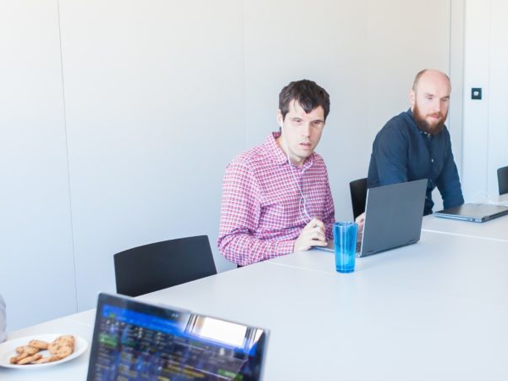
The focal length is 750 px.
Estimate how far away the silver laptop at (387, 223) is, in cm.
246.1
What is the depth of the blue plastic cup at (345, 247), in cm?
221.5
